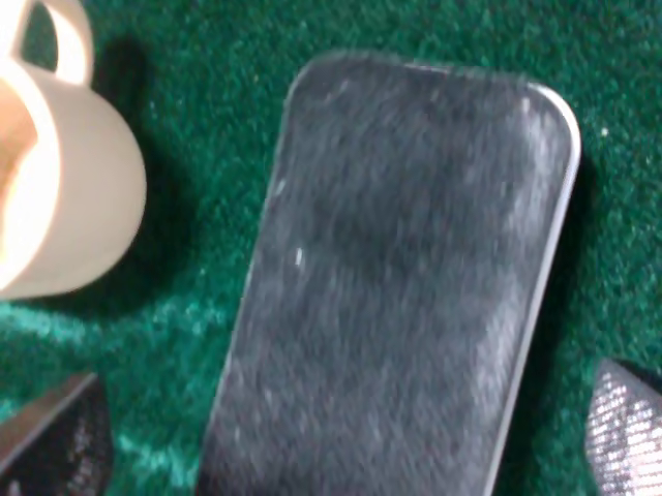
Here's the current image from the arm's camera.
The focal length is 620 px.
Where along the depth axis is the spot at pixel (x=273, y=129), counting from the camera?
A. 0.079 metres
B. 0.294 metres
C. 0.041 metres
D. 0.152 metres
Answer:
D. 0.152 metres
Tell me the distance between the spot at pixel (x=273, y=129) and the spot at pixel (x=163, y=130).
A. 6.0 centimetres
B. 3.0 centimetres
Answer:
B. 3.0 centimetres
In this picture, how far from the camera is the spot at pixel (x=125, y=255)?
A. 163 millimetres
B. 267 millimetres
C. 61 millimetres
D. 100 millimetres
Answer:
A. 163 millimetres
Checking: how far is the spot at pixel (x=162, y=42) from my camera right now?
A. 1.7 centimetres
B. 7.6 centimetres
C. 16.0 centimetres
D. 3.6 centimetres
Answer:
C. 16.0 centimetres
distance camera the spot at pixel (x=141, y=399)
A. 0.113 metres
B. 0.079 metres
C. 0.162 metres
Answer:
C. 0.162 metres
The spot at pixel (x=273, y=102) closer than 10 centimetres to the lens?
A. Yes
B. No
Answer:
B. No
